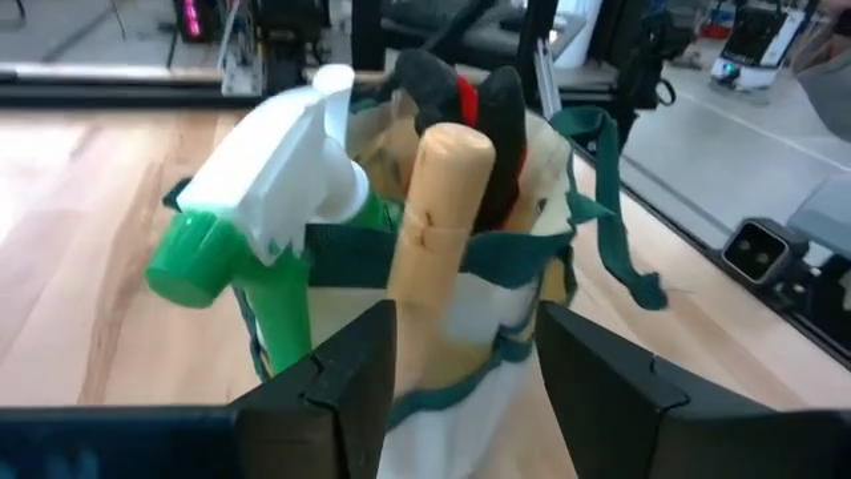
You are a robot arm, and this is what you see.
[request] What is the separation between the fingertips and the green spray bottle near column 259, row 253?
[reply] 53mm
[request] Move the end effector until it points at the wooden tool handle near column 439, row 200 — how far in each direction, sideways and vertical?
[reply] Left 8mm, then up 29mm
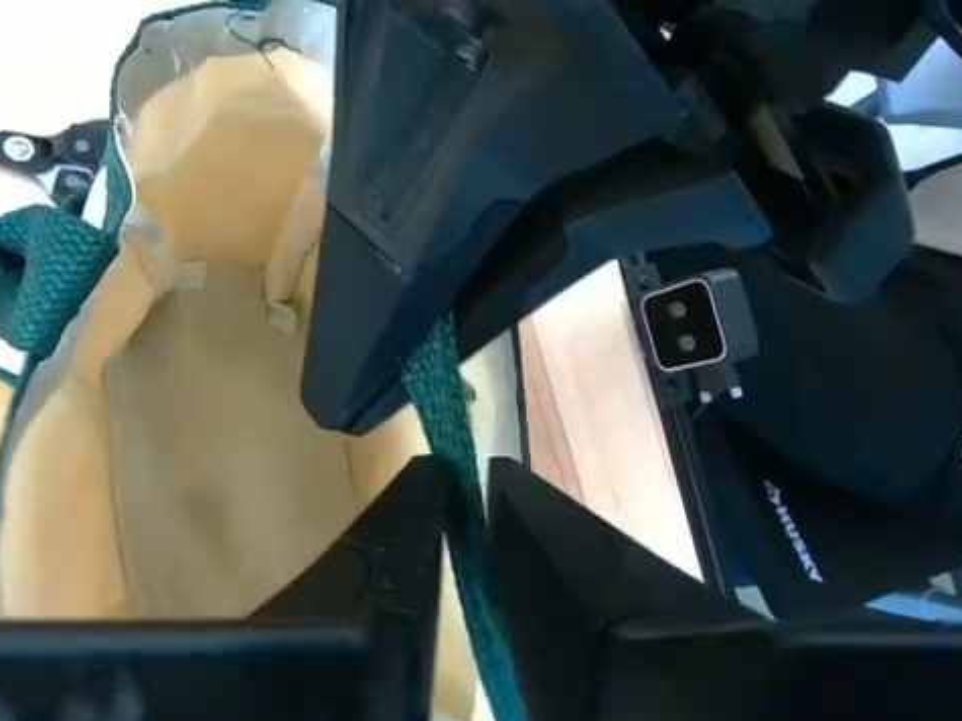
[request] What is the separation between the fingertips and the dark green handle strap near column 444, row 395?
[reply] 16mm
